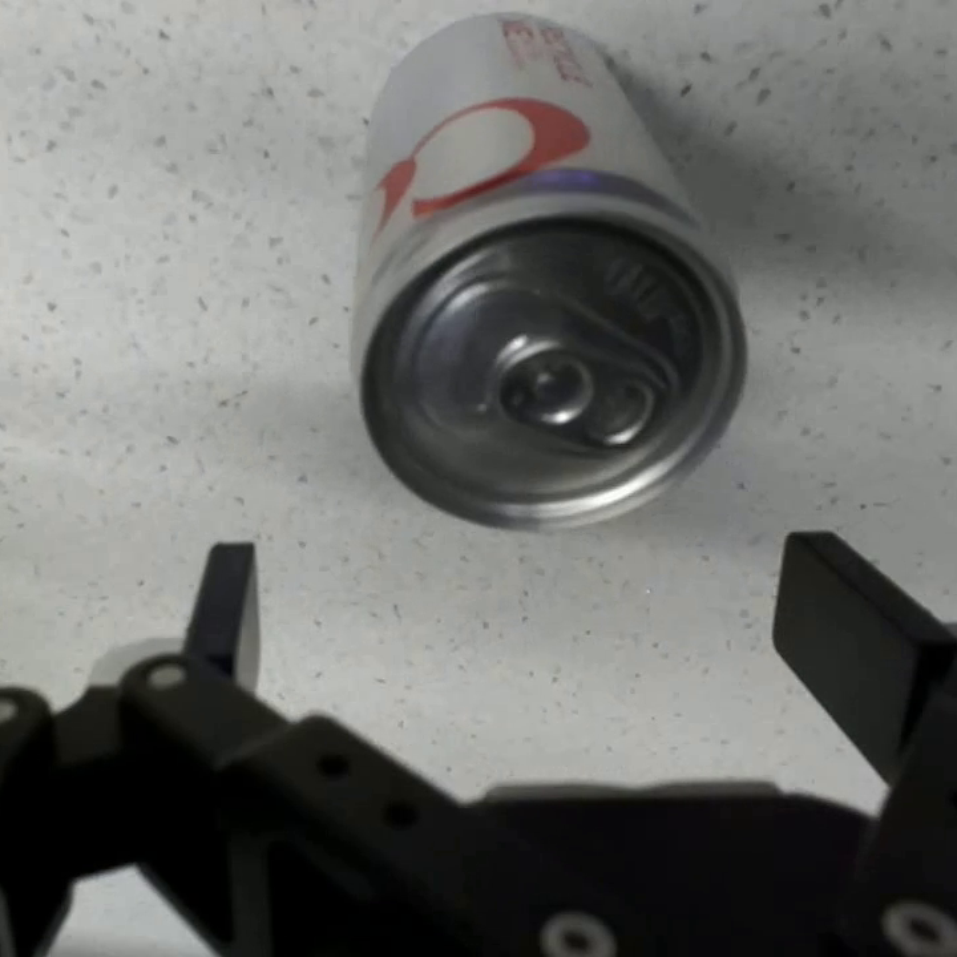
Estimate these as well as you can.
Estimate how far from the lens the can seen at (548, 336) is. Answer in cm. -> 13.3
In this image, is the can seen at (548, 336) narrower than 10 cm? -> yes
